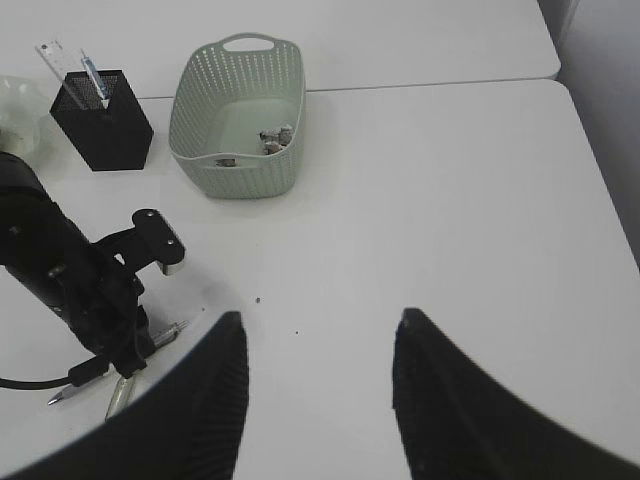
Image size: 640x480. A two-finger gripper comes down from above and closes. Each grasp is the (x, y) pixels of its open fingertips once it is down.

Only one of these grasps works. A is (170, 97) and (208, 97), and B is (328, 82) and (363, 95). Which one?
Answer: A

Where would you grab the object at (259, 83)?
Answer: [[283, 131], [321, 139]]

